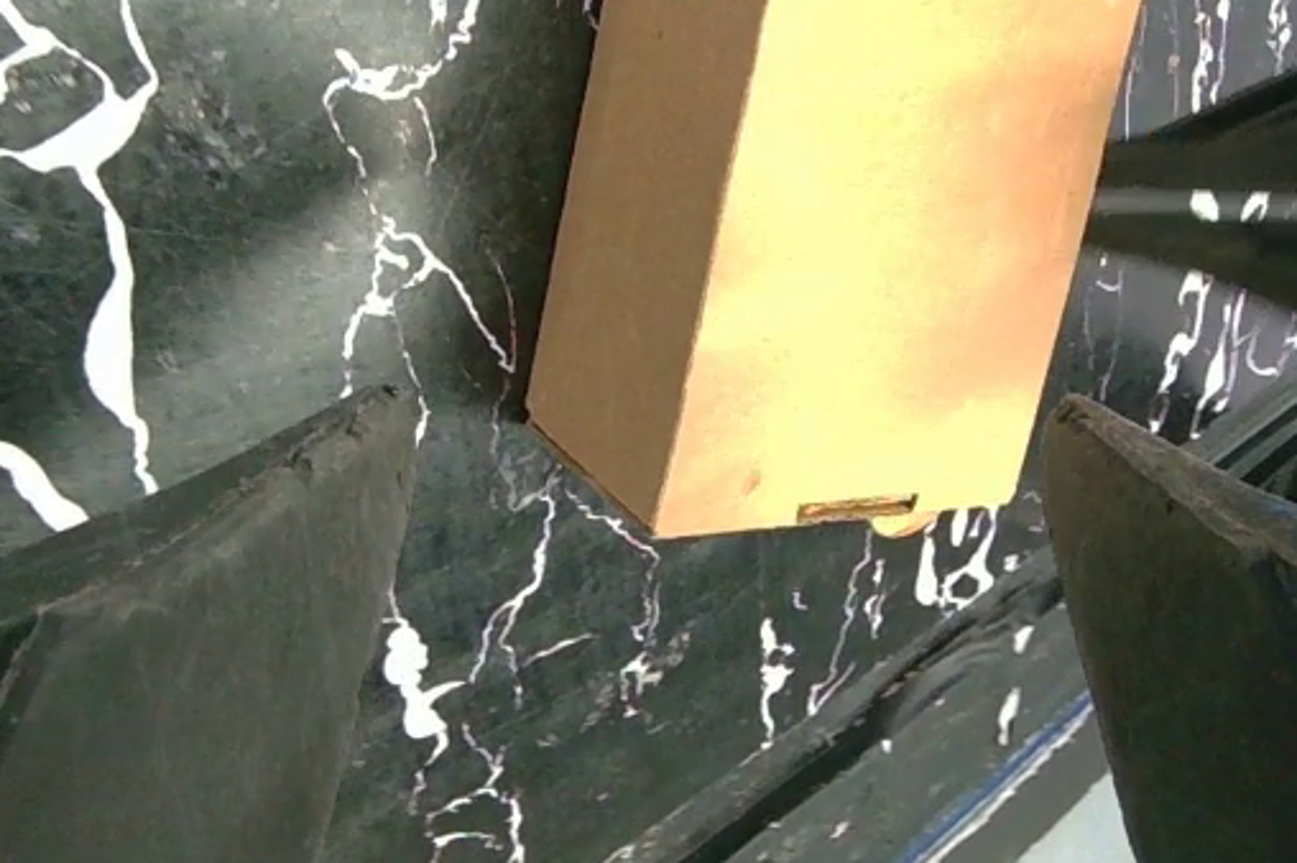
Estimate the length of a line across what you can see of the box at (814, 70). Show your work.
True size ≈ 10.0 cm
Edges: (601, 27), (1106, 130)
Apparent size = sqrt((1106 - 601)^2 + (130 - 27)^2) = 515 px
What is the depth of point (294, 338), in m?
0.18
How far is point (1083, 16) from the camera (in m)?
0.21
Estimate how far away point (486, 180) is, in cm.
19.8
